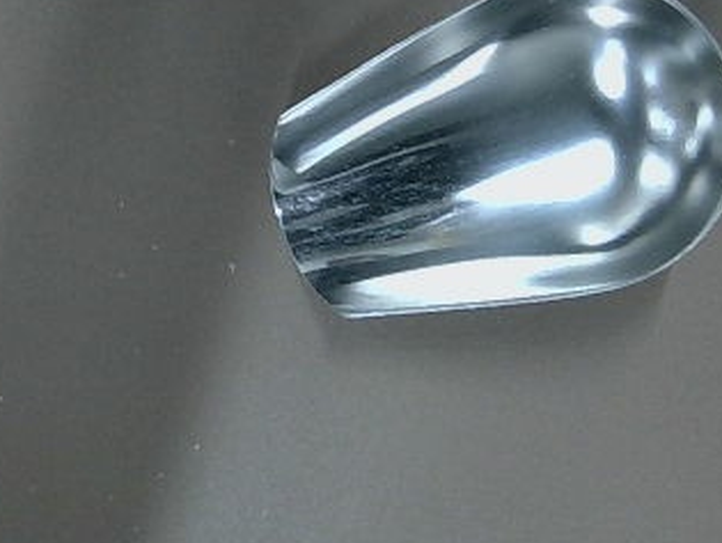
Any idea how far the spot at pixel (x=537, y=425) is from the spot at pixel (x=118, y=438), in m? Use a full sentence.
As the crow flies, the spot at pixel (x=537, y=425) to the spot at pixel (x=118, y=438) is 0.142 meters.
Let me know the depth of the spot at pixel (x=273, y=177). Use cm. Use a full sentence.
The z-distance from the camera to the spot at pixel (x=273, y=177) is 35.1 centimeters.
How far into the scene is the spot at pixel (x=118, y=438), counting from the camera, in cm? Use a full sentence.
The spot at pixel (x=118, y=438) has a depth from the camera of 36.6 centimeters.
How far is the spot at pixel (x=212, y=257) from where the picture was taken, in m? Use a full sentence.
The spot at pixel (x=212, y=257) lies at roughly 0.360 meters from the camera.
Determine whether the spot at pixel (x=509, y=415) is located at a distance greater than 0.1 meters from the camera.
yes
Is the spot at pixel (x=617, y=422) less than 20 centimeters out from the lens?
no
